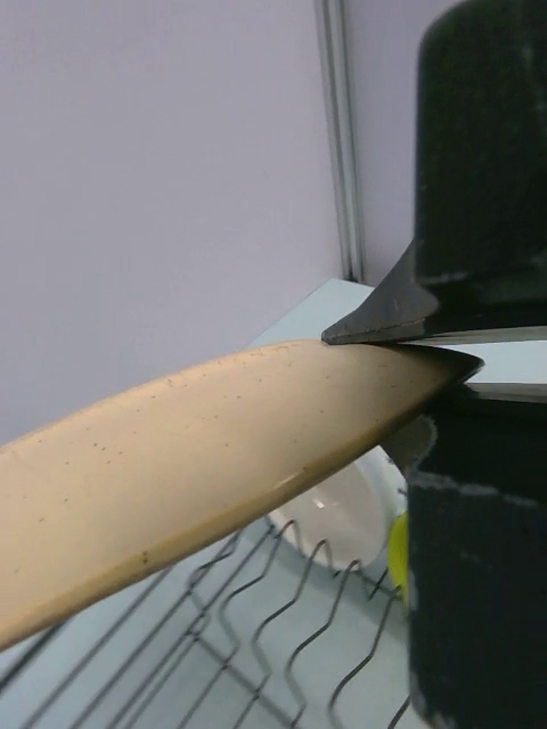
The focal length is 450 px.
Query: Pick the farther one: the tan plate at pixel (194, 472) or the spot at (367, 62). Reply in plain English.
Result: I'd go with the spot at (367, 62).
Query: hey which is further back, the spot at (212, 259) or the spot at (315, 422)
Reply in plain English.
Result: My answer is the spot at (212, 259).
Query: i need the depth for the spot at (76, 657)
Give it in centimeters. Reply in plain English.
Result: Depth: 37 cm.
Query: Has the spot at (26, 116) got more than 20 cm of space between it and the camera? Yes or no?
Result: yes
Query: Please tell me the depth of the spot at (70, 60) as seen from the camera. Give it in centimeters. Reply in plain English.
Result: The depth is 37 cm.
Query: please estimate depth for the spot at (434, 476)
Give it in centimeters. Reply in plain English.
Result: Depth: 4 cm.
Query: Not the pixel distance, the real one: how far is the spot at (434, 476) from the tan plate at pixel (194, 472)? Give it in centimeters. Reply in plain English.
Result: Approximately 5 cm.
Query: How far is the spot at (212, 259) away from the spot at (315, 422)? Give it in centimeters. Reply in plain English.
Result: I get 50 cm.
